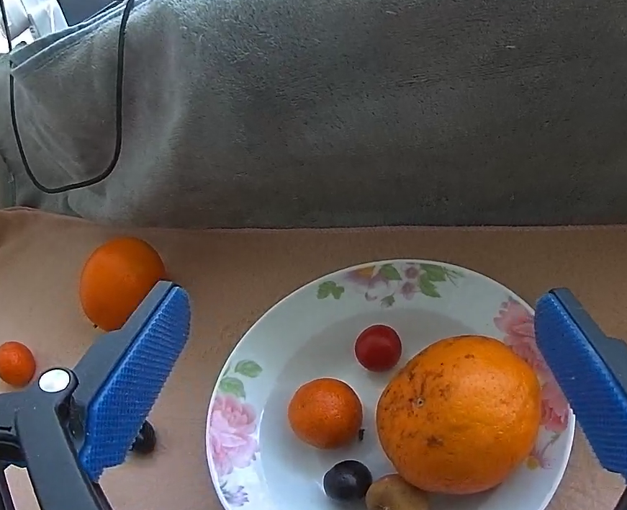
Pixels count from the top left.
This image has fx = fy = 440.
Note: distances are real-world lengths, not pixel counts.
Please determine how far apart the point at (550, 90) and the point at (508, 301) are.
10.7 cm.
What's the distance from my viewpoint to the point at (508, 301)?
21.1 cm.
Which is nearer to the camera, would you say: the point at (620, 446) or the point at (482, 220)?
The point at (620, 446).
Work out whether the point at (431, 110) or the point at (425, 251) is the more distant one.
The point at (425, 251).
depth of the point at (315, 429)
20.3 cm.
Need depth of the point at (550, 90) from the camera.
17.3 cm.
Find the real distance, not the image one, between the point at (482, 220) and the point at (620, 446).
21.3 cm.
